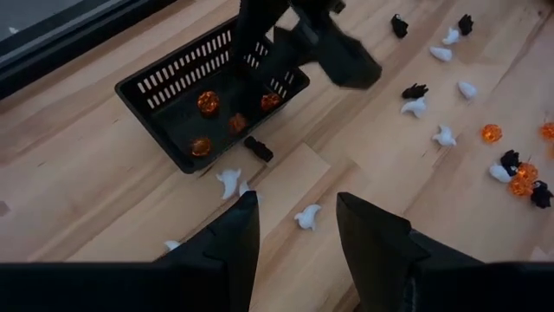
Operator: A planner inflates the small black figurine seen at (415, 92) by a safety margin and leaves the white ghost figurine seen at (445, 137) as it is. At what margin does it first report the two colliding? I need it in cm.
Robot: 4.4 cm
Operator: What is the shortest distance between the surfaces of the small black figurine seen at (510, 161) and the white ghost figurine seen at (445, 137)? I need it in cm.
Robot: 6.4 cm
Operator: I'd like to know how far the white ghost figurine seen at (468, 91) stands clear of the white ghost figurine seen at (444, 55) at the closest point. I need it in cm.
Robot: 3.7 cm
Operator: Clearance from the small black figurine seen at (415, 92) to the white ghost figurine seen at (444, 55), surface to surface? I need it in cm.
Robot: 6.6 cm
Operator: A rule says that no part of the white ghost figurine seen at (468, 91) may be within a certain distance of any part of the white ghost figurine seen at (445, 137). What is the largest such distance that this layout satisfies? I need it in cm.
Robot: 6.8 cm
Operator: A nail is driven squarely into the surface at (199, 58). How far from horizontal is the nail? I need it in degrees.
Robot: 10°
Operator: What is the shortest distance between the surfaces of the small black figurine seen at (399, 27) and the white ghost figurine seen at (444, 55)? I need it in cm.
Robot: 4.0 cm
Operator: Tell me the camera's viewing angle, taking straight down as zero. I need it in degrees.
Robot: 22°
